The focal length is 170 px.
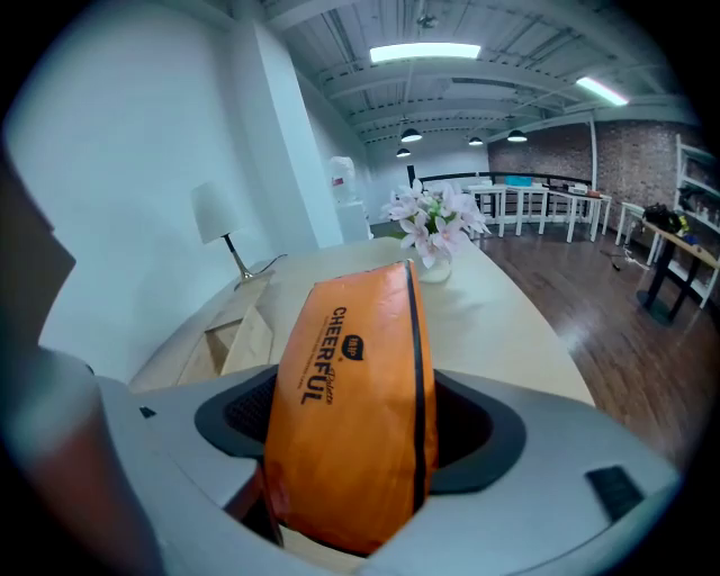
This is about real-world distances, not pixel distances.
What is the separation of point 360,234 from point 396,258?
1285 mm

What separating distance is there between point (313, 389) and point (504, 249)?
267.0 cm

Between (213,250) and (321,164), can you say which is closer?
(213,250)

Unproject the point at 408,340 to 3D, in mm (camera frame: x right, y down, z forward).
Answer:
(27, 29, 87)

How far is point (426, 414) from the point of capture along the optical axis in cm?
6.1

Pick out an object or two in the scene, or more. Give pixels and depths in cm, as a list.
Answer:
- pack [354,406]: 6.7 cm

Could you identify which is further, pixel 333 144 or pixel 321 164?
pixel 333 144

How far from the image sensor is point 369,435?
0.185 feet

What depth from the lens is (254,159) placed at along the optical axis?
2.677 feet

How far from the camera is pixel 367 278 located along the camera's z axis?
0.400 ft

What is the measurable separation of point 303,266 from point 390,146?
17.444ft

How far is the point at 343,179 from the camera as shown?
143.9 cm

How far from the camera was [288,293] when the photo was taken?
0.449 metres

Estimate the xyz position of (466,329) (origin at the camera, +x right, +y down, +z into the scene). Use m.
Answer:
(0.160, 0.063, 0.222)

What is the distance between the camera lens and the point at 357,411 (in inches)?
2.57

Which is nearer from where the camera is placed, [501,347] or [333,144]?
[501,347]

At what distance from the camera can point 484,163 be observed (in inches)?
137.79

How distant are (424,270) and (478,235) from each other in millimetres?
2801
